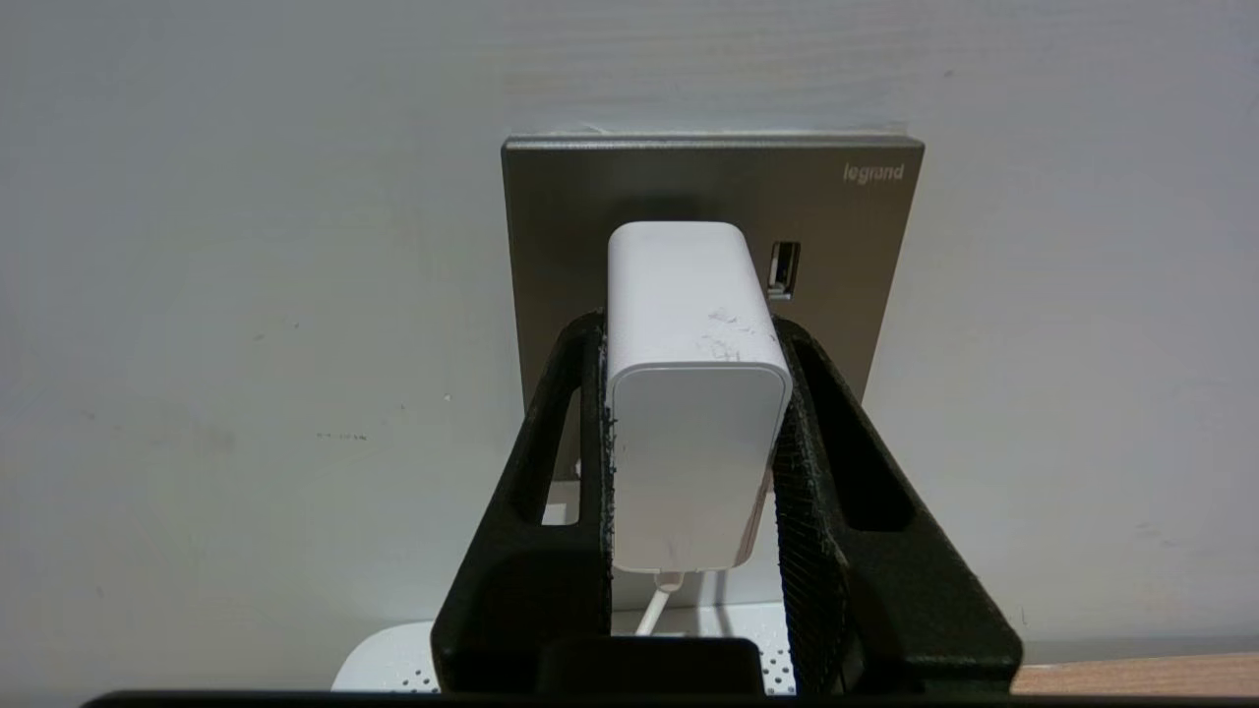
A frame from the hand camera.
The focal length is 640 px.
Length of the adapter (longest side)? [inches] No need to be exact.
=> 3 inches.
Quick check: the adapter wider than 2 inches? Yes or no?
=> No.
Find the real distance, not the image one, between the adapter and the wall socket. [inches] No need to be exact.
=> 2 inches.
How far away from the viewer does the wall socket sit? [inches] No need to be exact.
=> 5 inches.
